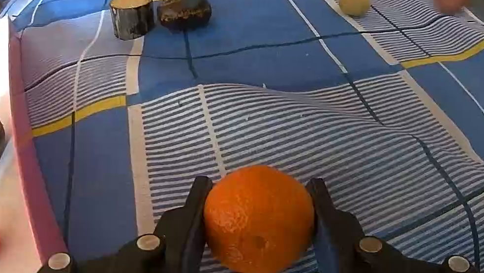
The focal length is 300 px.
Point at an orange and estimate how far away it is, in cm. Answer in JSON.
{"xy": [258, 215], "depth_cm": 8.8}
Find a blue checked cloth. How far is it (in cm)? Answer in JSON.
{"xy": [452, 144], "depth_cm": 14.3}
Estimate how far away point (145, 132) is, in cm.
13.8
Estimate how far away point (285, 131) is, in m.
0.141
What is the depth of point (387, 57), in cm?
20.0
